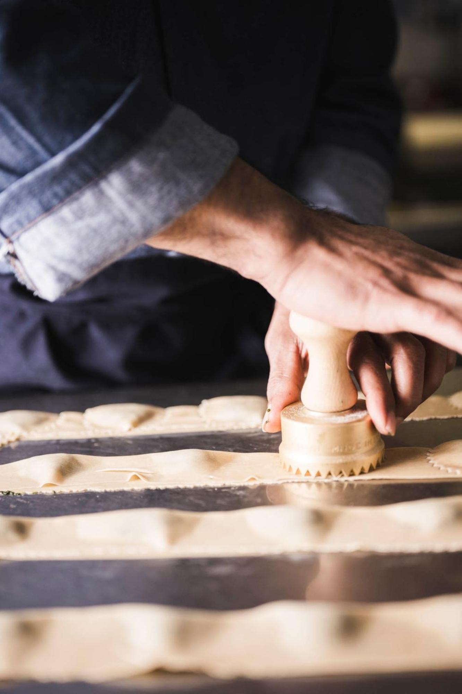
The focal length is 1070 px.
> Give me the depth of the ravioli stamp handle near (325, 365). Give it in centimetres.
Estimated at 60.5 cm.
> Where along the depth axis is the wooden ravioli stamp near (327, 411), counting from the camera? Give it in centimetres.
Approximately 61.1 cm.
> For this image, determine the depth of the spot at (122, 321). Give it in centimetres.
Roughly 85.9 cm.
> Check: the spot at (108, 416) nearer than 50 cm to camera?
no
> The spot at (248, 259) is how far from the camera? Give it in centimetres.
I'd say 59.3 cm.
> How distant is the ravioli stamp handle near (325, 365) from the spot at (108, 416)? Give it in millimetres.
roughly 194 mm
